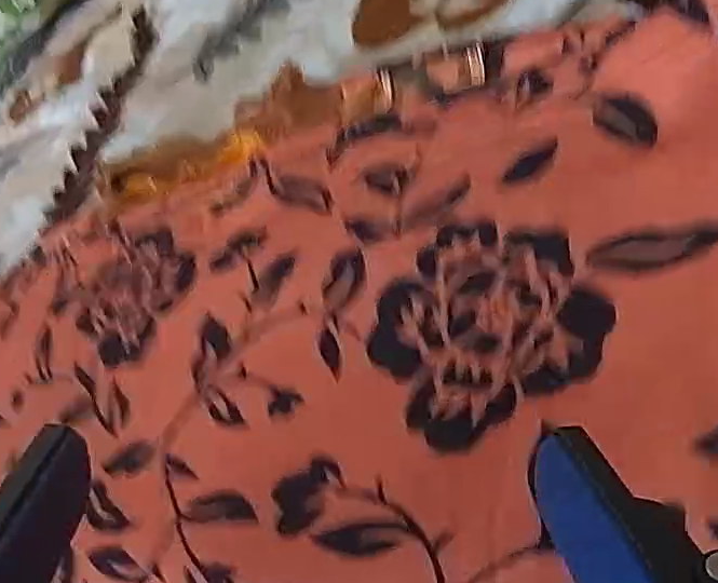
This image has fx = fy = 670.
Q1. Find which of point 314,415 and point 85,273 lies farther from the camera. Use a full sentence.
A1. Of the two, point 314,415 and point 85,273, the farther is point 85,273.

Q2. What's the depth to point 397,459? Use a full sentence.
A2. From the lens, point 397,459 is about 0.188 m away.

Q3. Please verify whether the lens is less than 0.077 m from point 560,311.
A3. no

